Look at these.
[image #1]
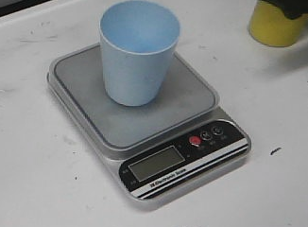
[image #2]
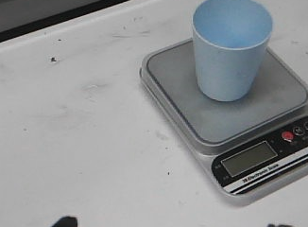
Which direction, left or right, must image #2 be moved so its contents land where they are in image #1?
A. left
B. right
A
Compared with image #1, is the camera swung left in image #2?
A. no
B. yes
B
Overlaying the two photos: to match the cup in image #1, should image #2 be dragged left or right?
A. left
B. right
A
